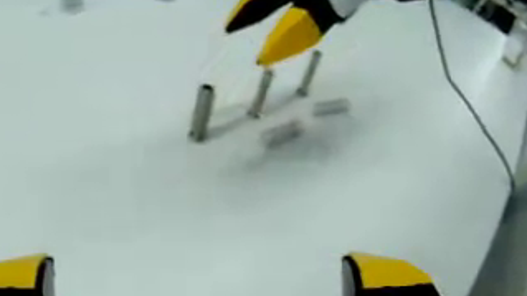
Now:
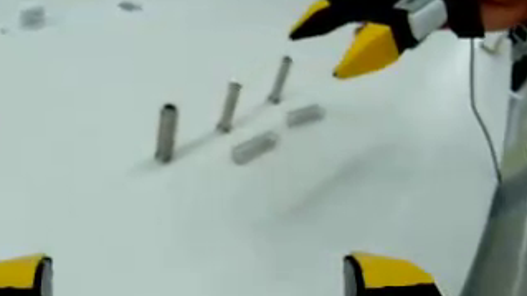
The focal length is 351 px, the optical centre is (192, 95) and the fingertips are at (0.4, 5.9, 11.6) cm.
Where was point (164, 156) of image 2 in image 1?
[197, 135]
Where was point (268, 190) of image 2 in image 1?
[293, 175]
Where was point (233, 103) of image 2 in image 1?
[265, 91]
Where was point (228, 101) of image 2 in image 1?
[260, 89]
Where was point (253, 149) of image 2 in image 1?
[280, 137]
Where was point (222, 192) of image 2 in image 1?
[245, 179]
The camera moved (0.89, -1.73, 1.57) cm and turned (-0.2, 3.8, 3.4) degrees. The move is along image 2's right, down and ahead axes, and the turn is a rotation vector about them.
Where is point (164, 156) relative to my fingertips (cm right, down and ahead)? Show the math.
In image 1: (197, 135)
Lens distortion: small
With the camera's turn undone = (197, 135) rotated by (0.2, -3.8, -3.4) degrees = (176, 134)
Disparity in y = 134 − 156 = -22 px
Pixels from centre = 134 − 95 = 39 px
Depth = (focal length × move down − pixels from centre × move ahead) / disparity = (351 × (-1.73) − 39 × 1.57) / (-22) = (-607.23 − 61.23) / (-22) = -668.46 / (-22) = 30.4 cm
Right of the camera = (x − centre x) × depth / focal length = (164 − 192) × 30.4 / 351 = -2.4 cm
Down from the camera = (y − centre y) × depth / focal length = (156 − 95) × 30.4 / 351 = 5.3 cm
From the fingertips = (right, down, depth) − fingertips = (-2.4, 5.3, 30.4) − (0.4, 5.9, 11.6) = (-2.8, -0.6, 18.8) cm
Between the fingers? no
